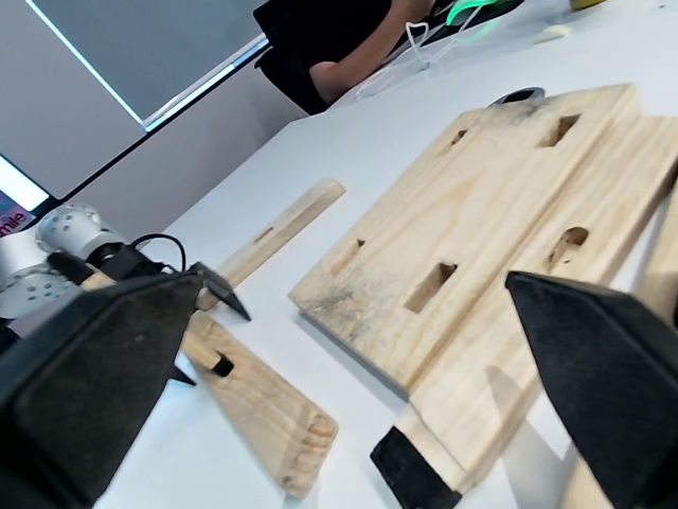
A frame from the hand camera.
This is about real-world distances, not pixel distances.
(1) Say how far the spot at [417, 255] is from the spot at [372, 167]. No need to be exact.
Solution: Best guess: 0.23 m.
(2) Depth estimate for the spot at [296, 372], please. No need to be exact.
Solution: It's roughly 0.22 m from the lens.
(3) From the camera's point of view, is the spot at [488, 227] more than 0.32 m away?
Solution: No.
(4) What distance separates the spot at [488, 227] from the spot at [438, 425]? No need to be exact.
Solution: Straight line: 0.11 m.
(5) So how far away from us is the spot at [438, 425] in this picture? No need to be exact.
Solution: Estimated at 0.13 m.
(6) Compute the depth of the spot at [249, 271] in camera coordinates. No need to be exact.
Solution: Close to 0.37 m.
(7) Between the spot at [415, 258] and the spot at [372, 167], which is nearer the lens?
Solution: The spot at [415, 258] is closer.
